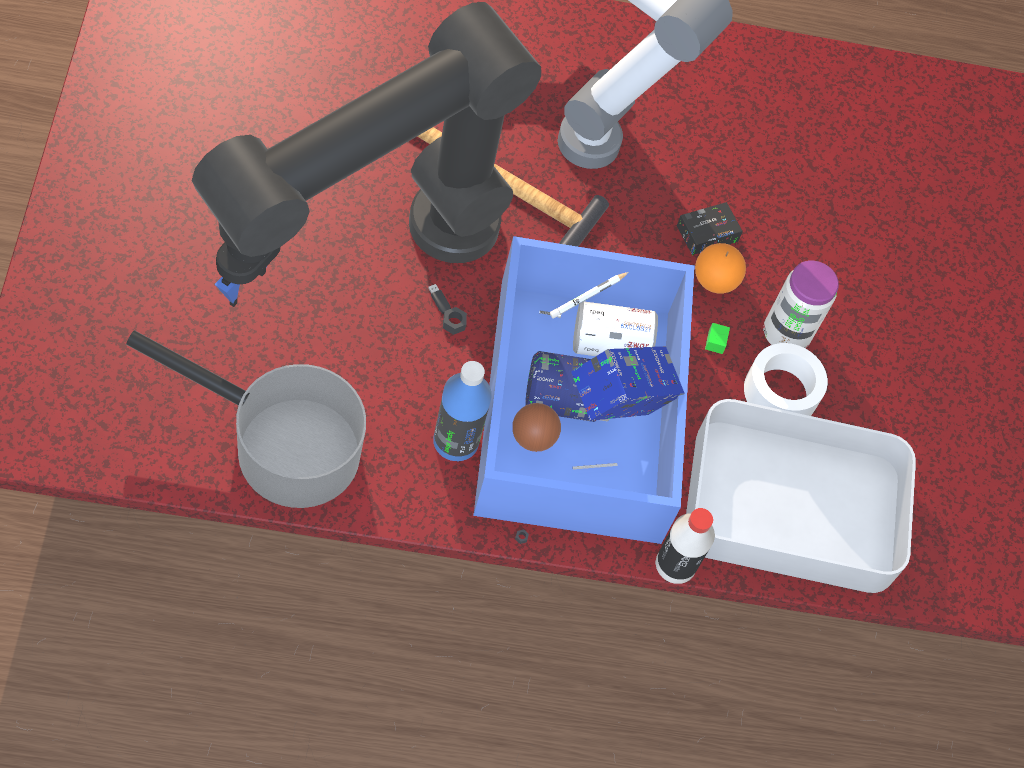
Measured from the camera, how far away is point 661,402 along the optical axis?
7.677 feet

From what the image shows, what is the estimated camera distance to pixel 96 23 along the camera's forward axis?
2.65 m

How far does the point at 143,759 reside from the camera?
2725 mm

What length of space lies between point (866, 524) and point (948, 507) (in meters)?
0.13

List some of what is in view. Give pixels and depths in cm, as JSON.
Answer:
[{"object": "bin", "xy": [804, 495], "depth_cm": 242.5}, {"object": "can", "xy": [612, 328], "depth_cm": 238.8}]

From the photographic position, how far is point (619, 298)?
8.256 feet

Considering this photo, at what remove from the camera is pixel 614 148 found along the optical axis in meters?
2.63

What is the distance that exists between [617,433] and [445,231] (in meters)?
0.39

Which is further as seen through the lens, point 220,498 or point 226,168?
point 220,498

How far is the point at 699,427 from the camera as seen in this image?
245.8cm

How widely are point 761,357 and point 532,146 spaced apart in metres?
0.50

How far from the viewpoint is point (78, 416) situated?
2333 mm

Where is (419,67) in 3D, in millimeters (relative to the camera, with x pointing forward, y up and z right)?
(2186, 400, -117)

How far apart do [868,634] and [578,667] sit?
519mm

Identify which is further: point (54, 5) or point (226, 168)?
point (54, 5)

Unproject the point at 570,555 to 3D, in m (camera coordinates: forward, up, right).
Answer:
(2.335, -0.232, 0.079)

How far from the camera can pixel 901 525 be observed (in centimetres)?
238.9

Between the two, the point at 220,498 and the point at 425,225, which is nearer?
the point at 220,498
